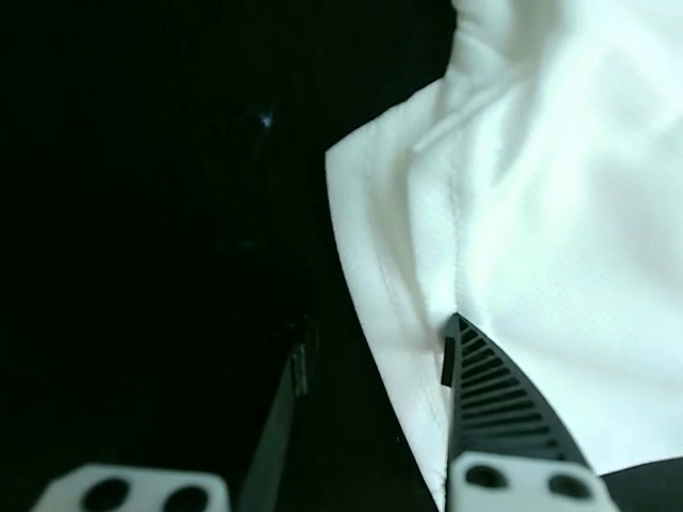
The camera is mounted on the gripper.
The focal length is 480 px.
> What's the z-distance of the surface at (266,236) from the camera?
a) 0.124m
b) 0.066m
a
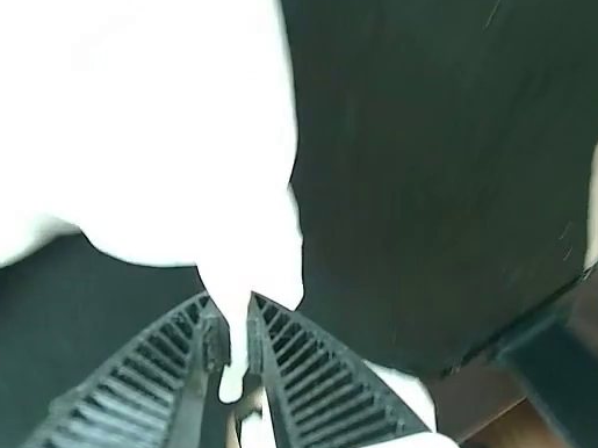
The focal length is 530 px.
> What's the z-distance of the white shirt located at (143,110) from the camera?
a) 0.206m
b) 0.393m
a
